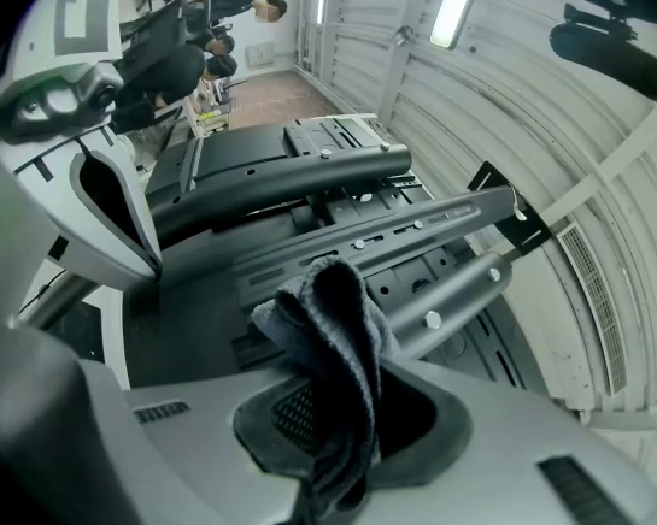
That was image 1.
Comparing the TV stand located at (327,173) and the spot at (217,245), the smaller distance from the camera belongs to the TV stand located at (327,173).
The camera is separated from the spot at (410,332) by twelve centimetres.
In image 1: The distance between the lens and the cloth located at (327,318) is eight centimetres.
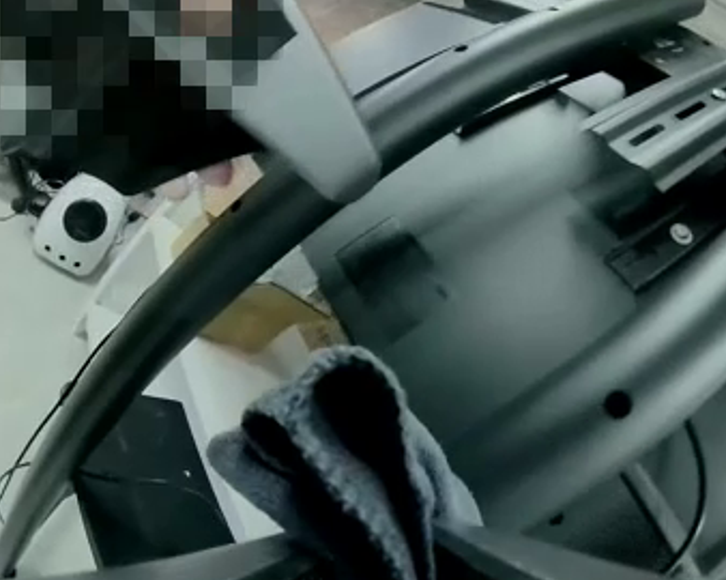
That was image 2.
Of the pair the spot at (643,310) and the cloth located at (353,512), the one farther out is the spot at (643,310).
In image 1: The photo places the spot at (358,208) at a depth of twenty-four centimetres.
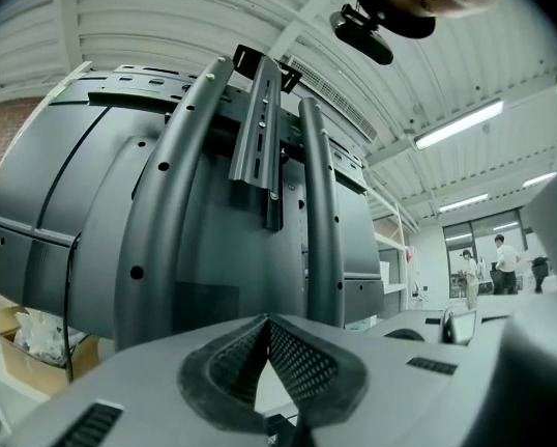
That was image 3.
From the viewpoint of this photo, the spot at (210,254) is nineteen centimetres away.
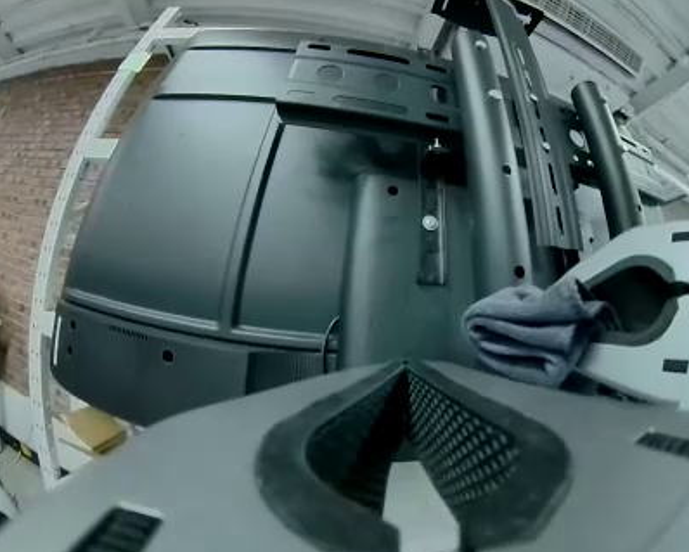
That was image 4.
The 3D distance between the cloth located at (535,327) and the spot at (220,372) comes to twenty-six centimetres.
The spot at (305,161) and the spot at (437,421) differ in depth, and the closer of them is the spot at (437,421).
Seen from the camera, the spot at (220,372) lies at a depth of twenty-four centimetres.
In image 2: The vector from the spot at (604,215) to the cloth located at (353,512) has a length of twenty-six centimetres.
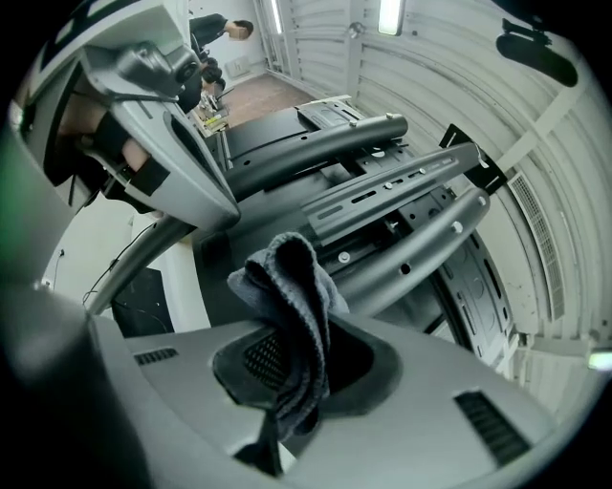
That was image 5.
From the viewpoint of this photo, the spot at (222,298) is twenty-one centimetres away.
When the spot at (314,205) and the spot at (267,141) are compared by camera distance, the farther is the spot at (267,141).
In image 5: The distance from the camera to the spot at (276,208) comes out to twenty-six centimetres.
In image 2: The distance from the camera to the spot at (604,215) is twenty-one centimetres.
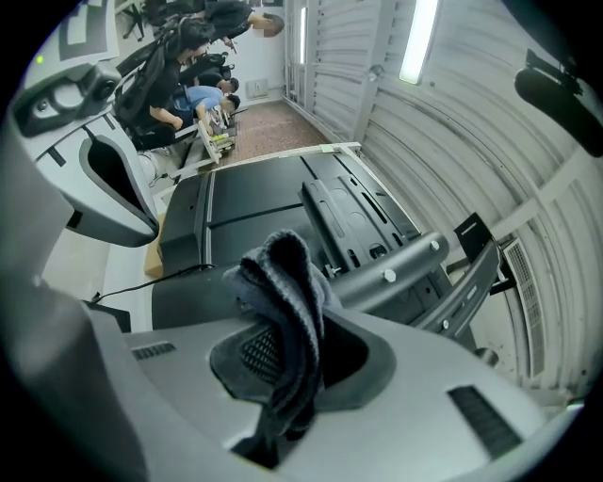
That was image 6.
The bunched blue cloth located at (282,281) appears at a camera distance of seven centimetres.
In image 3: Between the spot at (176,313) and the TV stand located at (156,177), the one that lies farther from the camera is the spot at (176,313).
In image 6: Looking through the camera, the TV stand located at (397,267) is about fourteen centimetres away.
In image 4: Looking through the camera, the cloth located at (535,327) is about eleven centimetres away.
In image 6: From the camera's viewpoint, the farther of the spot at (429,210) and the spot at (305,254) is the spot at (429,210).
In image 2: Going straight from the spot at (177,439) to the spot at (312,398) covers fifty-six centimetres.
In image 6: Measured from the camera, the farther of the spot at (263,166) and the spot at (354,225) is the spot at (263,166).
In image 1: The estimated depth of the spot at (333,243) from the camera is twenty-one centimetres.
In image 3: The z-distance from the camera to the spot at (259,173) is twenty-three centimetres.
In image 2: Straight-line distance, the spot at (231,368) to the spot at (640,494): eighty-one centimetres.
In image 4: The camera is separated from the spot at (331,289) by twenty-nine centimetres.
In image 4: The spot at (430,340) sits twenty-five centimetres from the camera.
